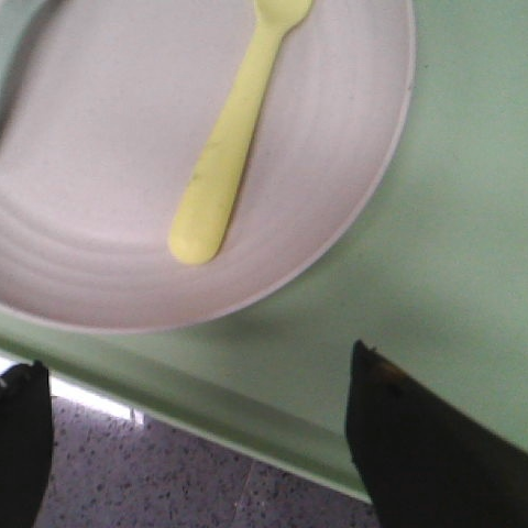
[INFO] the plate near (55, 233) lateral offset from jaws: 60 mm to the left
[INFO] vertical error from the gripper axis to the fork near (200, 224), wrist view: 2 mm up
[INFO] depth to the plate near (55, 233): 233 mm
